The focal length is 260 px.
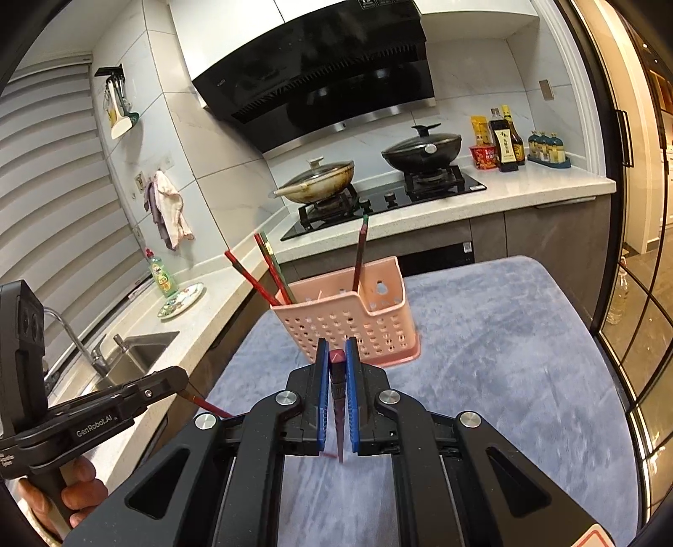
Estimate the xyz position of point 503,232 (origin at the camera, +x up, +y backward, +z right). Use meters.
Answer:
(0.157, -0.685, 0.515)

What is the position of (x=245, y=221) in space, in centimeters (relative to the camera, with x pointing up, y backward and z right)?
(25.7, -103.3, -38.9)

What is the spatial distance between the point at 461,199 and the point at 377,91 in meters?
0.63

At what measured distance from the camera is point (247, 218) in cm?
105.1

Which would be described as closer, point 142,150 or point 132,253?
point 142,150

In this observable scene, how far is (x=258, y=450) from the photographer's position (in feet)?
0.18

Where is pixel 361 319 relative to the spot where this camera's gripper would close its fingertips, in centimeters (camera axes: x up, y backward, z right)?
(-1.2, -21.1, 2.9)

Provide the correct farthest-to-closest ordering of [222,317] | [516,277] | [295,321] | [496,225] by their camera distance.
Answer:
1. [496,225]
2. [222,317]
3. [516,277]
4. [295,321]

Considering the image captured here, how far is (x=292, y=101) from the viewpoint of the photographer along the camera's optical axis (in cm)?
93.3

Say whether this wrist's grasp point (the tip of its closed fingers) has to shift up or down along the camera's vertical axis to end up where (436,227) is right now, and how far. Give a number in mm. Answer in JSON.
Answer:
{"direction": "up", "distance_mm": 201}

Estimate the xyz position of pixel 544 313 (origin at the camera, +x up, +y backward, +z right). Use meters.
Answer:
(-0.049, -0.319, 0.329)

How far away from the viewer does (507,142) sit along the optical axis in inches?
29.57

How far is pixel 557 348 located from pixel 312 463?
0.37 m

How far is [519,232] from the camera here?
670mm

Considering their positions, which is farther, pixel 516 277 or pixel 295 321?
pixel 516 277

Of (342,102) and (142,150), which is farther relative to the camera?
(342,102)

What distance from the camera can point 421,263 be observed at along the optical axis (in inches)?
31.66

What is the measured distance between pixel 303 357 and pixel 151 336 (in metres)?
0.56

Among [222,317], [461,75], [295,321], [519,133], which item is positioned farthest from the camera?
[519,133]

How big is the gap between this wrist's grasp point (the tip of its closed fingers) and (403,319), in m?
0.23

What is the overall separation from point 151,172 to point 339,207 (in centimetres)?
80.4

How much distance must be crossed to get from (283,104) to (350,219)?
650 mm

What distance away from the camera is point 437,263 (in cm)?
79.1

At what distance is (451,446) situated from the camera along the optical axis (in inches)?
2.48

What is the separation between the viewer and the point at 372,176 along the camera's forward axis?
1.22m

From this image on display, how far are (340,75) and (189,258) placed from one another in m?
0.99

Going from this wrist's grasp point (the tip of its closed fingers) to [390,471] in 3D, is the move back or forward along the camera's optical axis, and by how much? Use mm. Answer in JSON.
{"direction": "forward", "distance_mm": 107}
